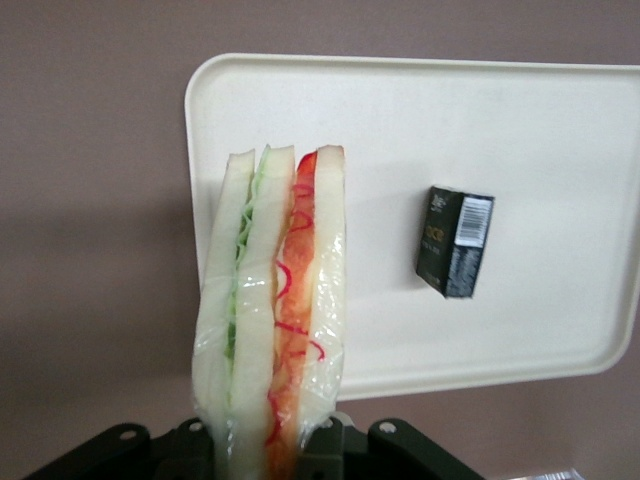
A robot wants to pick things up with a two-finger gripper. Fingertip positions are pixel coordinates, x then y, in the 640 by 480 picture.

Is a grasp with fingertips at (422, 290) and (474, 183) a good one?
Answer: Yes

